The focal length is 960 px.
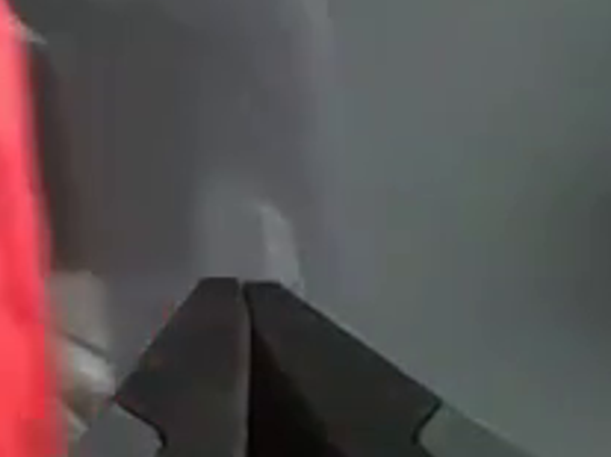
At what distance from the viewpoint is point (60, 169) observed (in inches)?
7.09

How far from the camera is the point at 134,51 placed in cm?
18.4

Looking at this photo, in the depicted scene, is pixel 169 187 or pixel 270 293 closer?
pixel 270 293

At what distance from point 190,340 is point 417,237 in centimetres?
14.3

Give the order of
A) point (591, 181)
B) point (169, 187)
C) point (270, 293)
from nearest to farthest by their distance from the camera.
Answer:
point (270, 293) → point (169, 187) → point (591, 181)

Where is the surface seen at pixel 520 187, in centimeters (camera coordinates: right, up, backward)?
(5.0, 1.0, -24.0)

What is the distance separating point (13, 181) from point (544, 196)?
6.77 inches

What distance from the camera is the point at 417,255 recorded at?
227 millimetres

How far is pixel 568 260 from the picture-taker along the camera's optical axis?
0.824 ft

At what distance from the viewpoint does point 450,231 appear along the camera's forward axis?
0.757ft

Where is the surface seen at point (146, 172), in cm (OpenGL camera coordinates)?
(-3.2, 1.1, -18.9)

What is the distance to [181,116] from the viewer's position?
19.1cm

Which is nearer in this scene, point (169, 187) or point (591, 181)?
point (169, 187)

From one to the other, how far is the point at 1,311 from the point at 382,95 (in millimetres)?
134

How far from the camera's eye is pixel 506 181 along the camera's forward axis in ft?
0.778

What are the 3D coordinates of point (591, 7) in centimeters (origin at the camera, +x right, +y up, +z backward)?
(6.8, 5.4, -24.2)

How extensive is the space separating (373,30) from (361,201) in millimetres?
37

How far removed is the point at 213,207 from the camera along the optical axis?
198mm

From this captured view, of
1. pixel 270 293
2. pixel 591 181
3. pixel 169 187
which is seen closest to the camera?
pixel 270 293

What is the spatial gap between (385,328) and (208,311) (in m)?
0.134

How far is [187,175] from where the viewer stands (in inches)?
7.64
